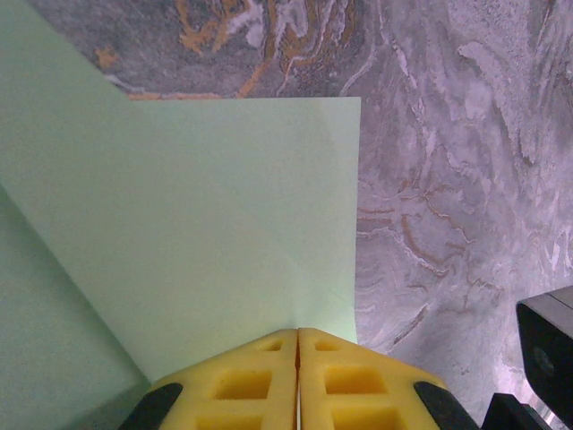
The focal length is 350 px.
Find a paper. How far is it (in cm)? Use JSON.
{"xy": [200, 219], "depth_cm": 6.8}
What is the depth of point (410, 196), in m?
0.119
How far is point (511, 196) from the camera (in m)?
0.189
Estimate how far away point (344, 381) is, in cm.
7.2
